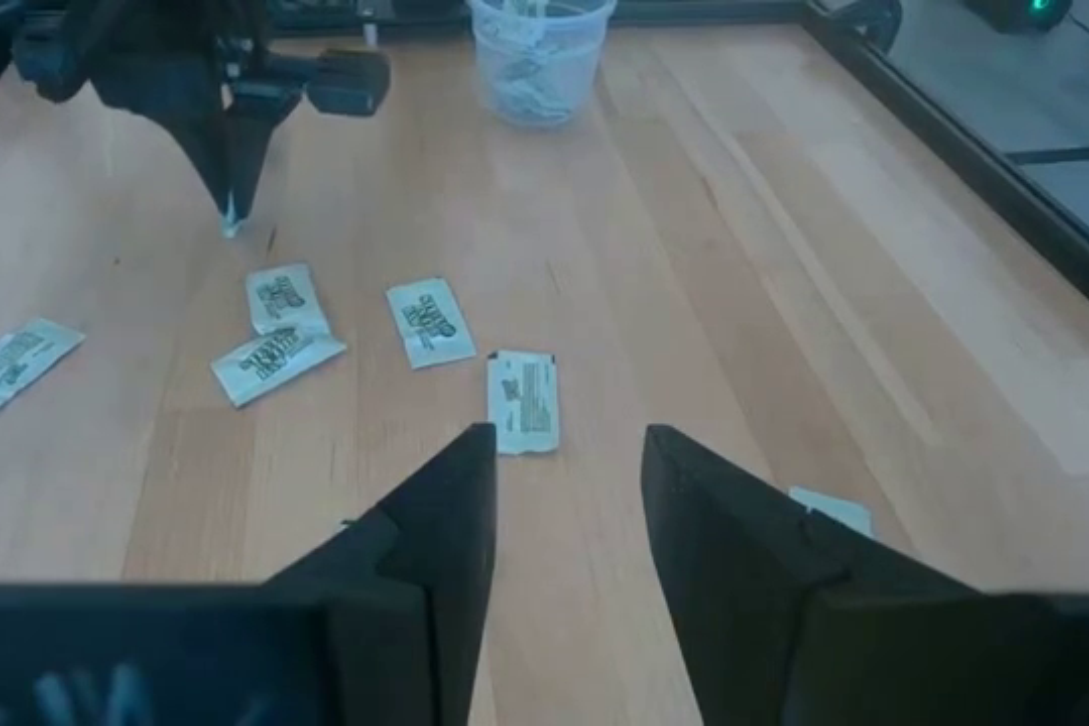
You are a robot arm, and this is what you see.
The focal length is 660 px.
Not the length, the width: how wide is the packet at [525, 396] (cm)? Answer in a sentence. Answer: Measured across, the packet at [525, 396] comes to 3.4 centimeters.
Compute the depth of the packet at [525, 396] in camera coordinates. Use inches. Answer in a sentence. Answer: The packet at [525, 396] is at a depth of 12.8 inches.
